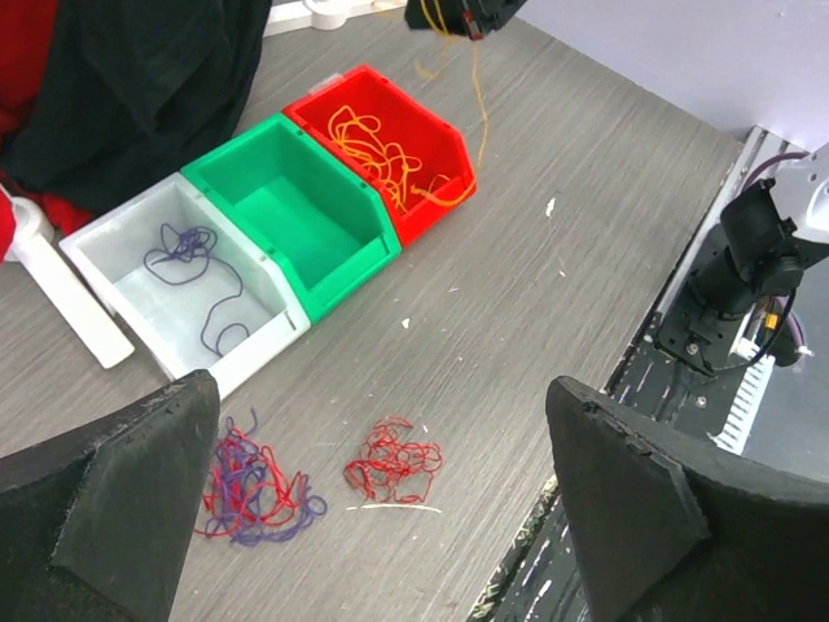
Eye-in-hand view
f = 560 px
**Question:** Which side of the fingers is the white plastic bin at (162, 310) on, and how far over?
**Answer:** Left 0.211 metres.

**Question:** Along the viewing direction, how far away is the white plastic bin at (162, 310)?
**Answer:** 0.525 metres.

